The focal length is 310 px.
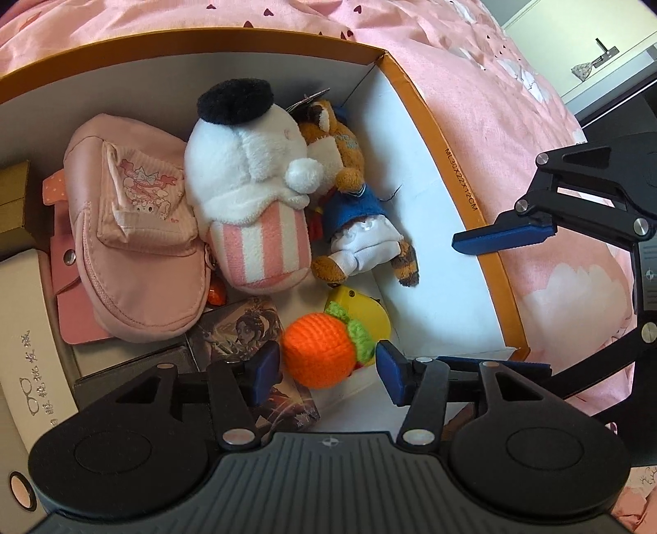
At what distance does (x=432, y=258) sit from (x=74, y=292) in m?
0.23

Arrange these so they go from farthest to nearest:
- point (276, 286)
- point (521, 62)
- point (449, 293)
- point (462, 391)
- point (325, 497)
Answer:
point (521, 62) > point (449, 293) > point (276, 286) > point (462, 391) > point (325, 497)

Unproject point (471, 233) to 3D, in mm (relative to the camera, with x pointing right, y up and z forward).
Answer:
(76, 22, 151)

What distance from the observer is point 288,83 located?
6.59 inches

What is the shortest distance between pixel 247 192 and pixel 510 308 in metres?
0.16

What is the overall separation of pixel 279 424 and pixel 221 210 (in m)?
0.12

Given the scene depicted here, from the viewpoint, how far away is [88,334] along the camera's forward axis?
0.13 meters

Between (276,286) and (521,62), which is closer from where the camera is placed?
(276,286)

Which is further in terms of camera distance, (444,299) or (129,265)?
(444,299)

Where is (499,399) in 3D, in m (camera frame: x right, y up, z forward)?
(0.046, -0.034, 0.068)

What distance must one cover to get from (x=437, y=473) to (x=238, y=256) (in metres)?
0.13

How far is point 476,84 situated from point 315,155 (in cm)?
19.9

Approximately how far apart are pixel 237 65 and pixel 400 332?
224mm

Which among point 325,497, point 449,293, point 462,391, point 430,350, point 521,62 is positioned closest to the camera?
point 325,497

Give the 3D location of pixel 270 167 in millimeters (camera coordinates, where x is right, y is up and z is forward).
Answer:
(-29, 52, 142)

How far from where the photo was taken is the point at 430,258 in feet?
0.65

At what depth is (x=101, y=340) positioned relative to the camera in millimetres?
135

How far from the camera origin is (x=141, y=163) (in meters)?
0.13

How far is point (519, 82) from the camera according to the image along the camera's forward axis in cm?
52.7

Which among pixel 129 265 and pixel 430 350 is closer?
pixel 129 265

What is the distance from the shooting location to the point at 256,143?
0.14 m

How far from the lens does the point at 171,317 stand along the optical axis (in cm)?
13.8

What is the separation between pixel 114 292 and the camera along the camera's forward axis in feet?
0.37
